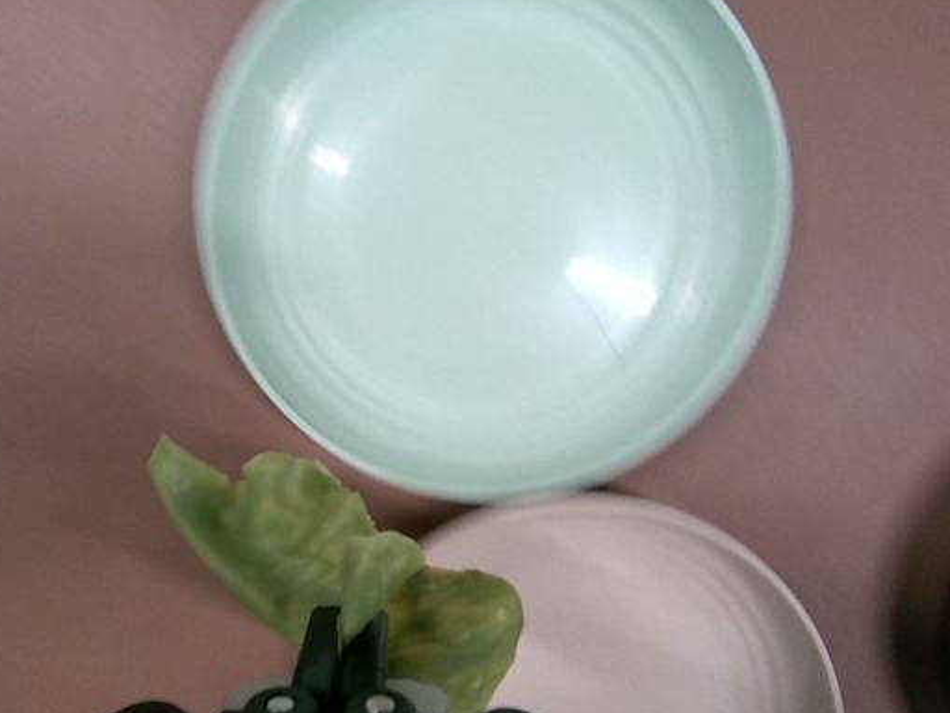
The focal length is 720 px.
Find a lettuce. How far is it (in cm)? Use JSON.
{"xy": [286, 533], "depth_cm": 18.0}
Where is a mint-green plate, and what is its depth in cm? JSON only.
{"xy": [490, 208], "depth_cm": 26.1}
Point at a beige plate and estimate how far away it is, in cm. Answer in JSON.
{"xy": [667, 654], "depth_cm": 28.2}
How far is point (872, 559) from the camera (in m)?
0.28
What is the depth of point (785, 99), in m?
0.26
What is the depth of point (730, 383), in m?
0.27
